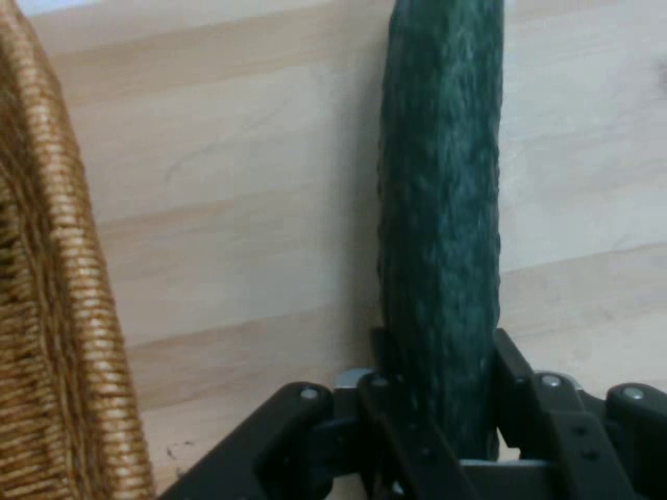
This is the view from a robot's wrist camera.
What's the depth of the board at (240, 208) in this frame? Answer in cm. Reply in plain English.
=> The camera sees the board at (240, 208) at a depth of 24.1 cm.
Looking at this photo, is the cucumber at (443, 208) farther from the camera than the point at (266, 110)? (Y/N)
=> N
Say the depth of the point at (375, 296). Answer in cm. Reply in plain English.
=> The distance between the lens and the point at (375, 296) is 23.4 cm.
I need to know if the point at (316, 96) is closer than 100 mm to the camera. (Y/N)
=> N
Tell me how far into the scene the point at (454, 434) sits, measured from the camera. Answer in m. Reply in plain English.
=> The camera is separated from the point at (454, 434) by 0.151 m.
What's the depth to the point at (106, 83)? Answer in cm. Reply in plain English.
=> From the viewpoint of this photo, the point at (106, 83) is 25.0 cm away.
